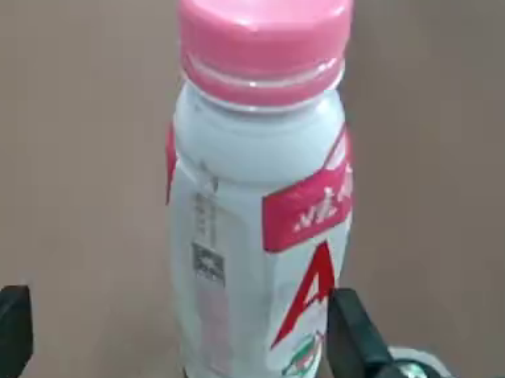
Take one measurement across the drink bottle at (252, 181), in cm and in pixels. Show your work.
True size ≈ 5.2 cm
Edge pixels: (167, 181), (352, 182)
Size in pixels = sqrt((352 - 167)^2 + (182 - 181)^2) = 185 px
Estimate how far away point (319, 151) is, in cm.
12.7
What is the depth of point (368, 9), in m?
0.47
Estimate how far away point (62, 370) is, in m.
0.25
